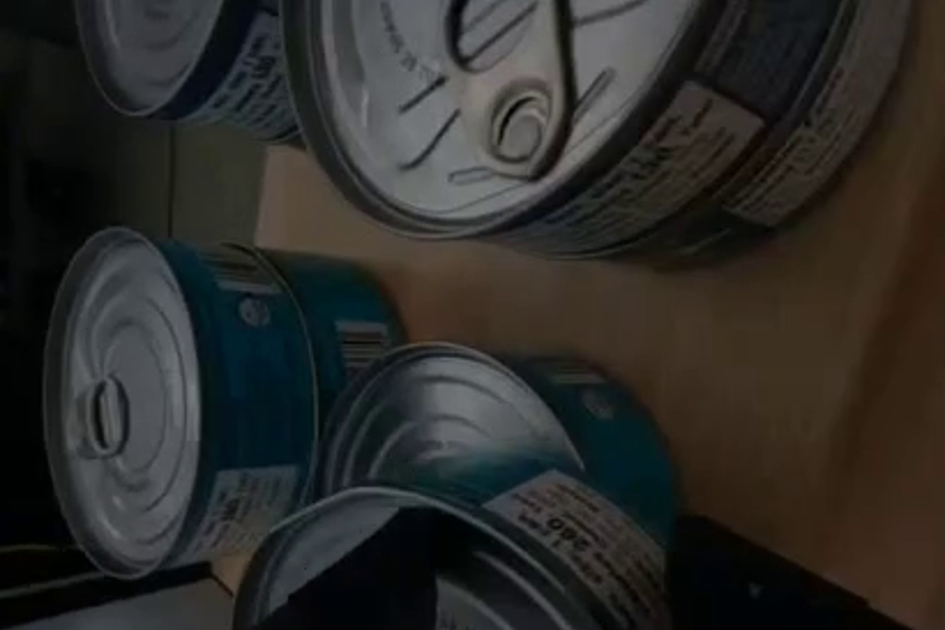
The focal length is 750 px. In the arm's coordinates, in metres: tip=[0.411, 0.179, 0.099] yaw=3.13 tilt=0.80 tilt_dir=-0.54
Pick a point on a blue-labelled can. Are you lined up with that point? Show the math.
Blue-labelled can: at (441, 402)
Going straight down, the gripper lands at: (565, 551)
Offset right in the picture: about -0.045 m
Offset up in the picture: about 0.024 m
Picture right, in the arm's axes = (cos(yaw), sin(yaw)) = (cos(3.13), sin(3.13)) = (-1.000, 0.012)
Picture up, in the arm's axes = (-sin(yaw), cos(yaw)) = (-0.012, -1.000)
Move = offset right * picture right + offset up * picture up = -0.045 * (-1.000, 0.012) + 0.024 * (-0.012, -1.000) = (0.045, -0.025) m
Target = tip + move = (0.411, 0.179) + (0.045, -0.025) = (0.456, 0.154) m
Length of the move = sqrt(0.045^2 + (-0.025)^2) = 0.051 m
Lined up (within 0.02 m)? 0.051 >= 0.02, so no
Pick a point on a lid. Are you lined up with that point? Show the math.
Lid: at (118, 345)
Going straight down, the gripper lands at: (565, 551)
Offset right in the picture: about -0.129 m
Offset up in the picture: about 0.041 m
Picture right, in the arm's axes = (cos(yaw), sin(yaw)) = (cos(3.13), sin(3.13)) = (-1.000, 0.012)
Picture up, in the arm's axes = (-sin(yaw), cos(yaw)) = (-0.012, -1.000)
Move = offset right * picture right + offset up * picture up = -0.129 * (-1.000, 0.012) + 0.041 * (-0.012, -1.000) = (0.129, -0.043) m
Target = tip + move = (0.411, 0.179) + (0.129, -0.043) = (0.540, 0.136) m
Length of the move = sqrt(0.129^2 + (-0.043)^2) = 0.136 m
Lined up (within 0.02 m)? 0.136 >= 0.02, so no
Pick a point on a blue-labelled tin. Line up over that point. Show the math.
Blue-labelled tin: at (180, 393)
Going straight down, the gripper lands at: (565, 551)
Offset right in the picture: about -0.098 m
Offset up in the picture: about 0.027 m
Picture right, in the arm's axes = (cos(yaw), sin(yaw)) = (cos(3.13), sin(3.13)) = (-1.000, 0.012)
Picture up, in the arm's axes = (-sin(yaw), cos(yaw)) = (-0.012, -1.000)
Move = offset right * picture right + offset up * picture up = -0.098 * (-1.000, 0.012) + 0.027 * (-0.012, -1.000) = (0.098, -0.028) m
Target = tip + move = (0.411, 0.179) + (0.098, -0.028) = (0.509, 0.151) m
Length of the move = sqrt(0.098^2 + (-0.028)^2) = 0.102 m
Already lined up (within 0.02 m)? 0.102 >= 0.02, so no
